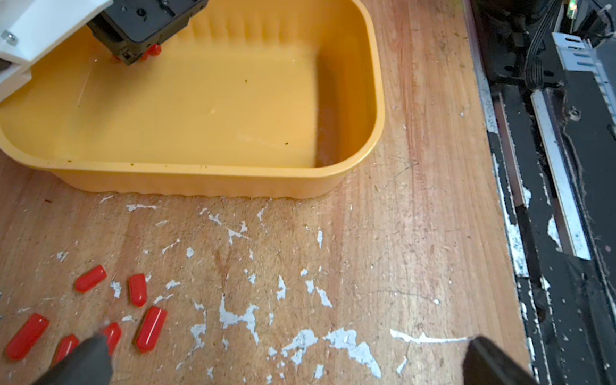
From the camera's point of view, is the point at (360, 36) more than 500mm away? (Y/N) N
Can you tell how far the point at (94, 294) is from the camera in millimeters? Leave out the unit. 229
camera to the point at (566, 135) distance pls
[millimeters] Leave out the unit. 317
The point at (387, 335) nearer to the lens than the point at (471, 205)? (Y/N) Y
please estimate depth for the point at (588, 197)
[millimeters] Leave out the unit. 300
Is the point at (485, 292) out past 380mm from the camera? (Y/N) N
